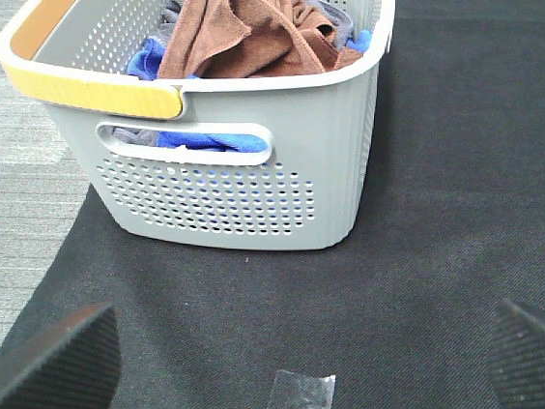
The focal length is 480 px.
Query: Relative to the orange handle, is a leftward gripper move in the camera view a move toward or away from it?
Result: toward
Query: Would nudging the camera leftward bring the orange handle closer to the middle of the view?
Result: yes
